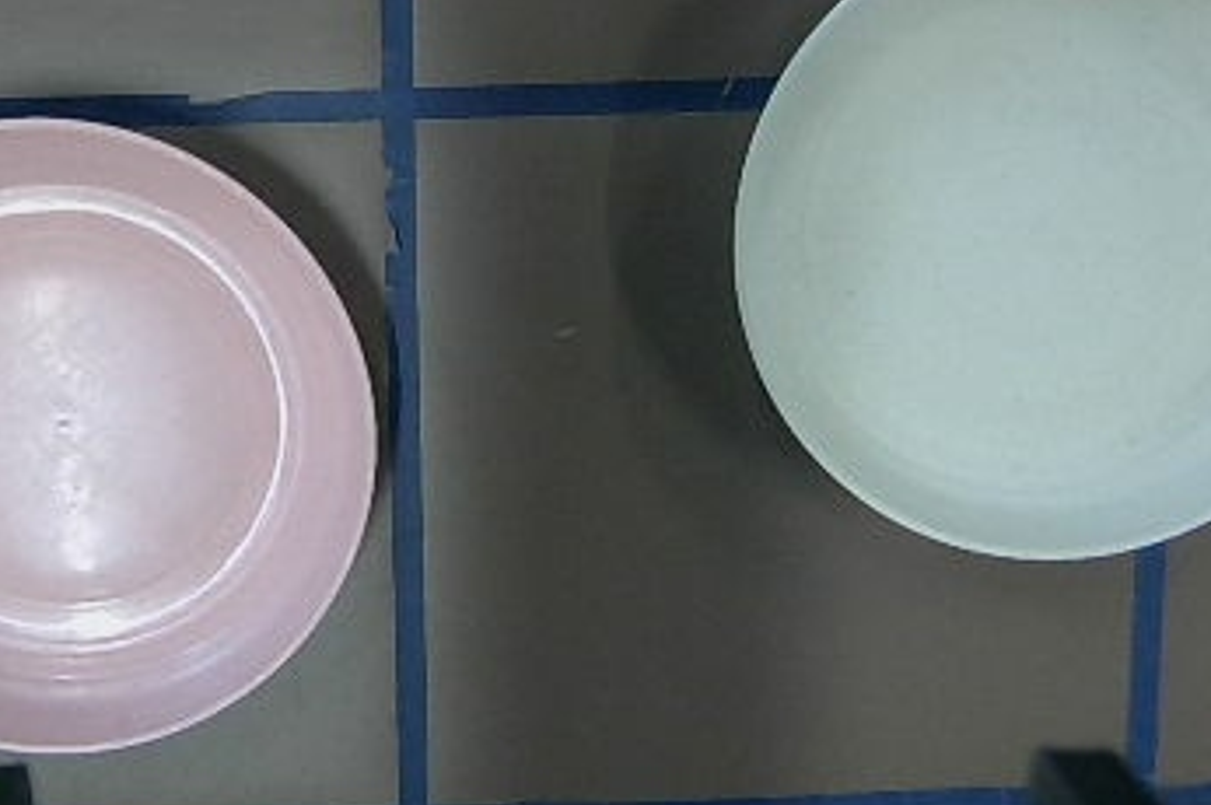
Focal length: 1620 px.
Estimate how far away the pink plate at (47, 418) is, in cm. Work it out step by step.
True size: about 20.7 cm
Edges: (45, 120), (45, 750)
Size in the image = 750 - 120 = 630 px
Depth = focal length * true size / size in the image = 1620 * 20.7 / 630 = 53.2 cm
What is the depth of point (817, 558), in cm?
52.7
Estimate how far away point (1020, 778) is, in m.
0.540
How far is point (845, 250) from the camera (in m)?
0.503
